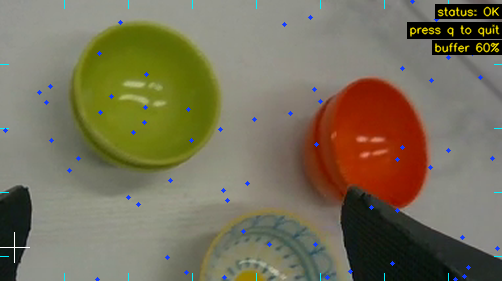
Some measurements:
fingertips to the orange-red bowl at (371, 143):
36 centimetres
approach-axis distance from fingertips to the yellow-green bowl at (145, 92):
23 centimetres
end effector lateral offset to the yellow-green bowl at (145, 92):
4 centimetres to the left
